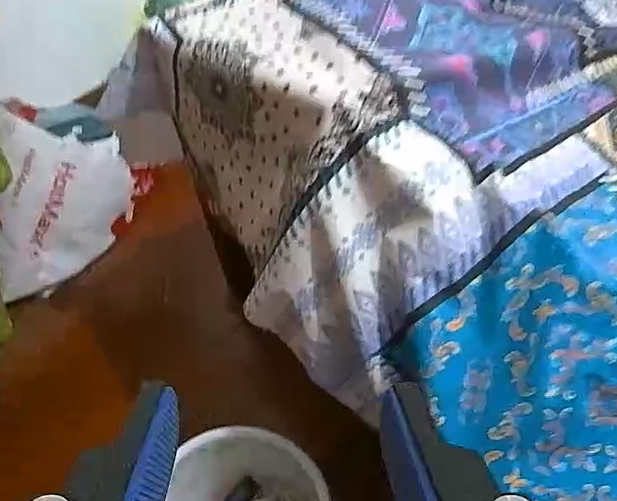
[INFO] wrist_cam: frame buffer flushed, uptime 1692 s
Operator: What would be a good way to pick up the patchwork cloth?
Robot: Pinch a loose fold or the hanging edge and lift it slowly so it doesn't snag.
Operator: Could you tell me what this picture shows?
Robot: A patchwork cloth with several different patterns drapes down over a brown floor, with a white plastic bag to the left and a round white container between two gripper fingers at the bottom.
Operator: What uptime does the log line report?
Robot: 1692 s
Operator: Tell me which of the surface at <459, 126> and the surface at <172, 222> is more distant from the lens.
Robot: The surface at <172, 222>
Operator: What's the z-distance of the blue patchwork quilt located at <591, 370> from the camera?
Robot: 312 mm
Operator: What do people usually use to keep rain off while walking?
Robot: An umbrella
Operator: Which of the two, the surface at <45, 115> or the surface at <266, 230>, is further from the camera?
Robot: The surface at <45, 115>
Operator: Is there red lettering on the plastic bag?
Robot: Yes, the white bag has red lettering on it.
